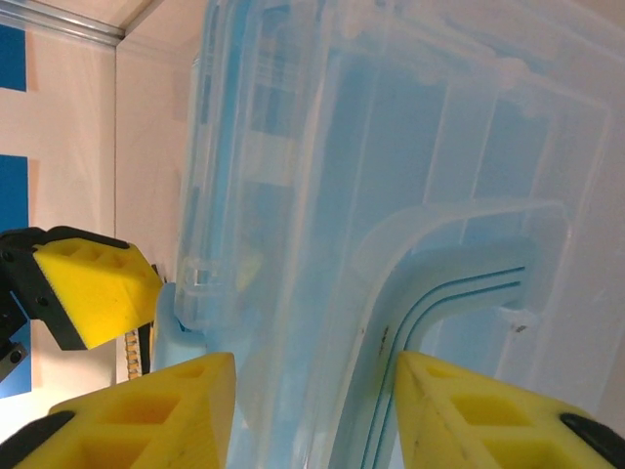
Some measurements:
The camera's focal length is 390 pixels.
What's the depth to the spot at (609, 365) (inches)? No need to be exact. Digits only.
6
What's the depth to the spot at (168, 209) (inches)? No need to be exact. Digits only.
21
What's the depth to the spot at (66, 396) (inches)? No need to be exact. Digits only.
28
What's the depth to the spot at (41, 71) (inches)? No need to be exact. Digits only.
25
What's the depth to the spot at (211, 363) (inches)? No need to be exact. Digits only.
3
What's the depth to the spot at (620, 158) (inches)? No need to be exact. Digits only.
6
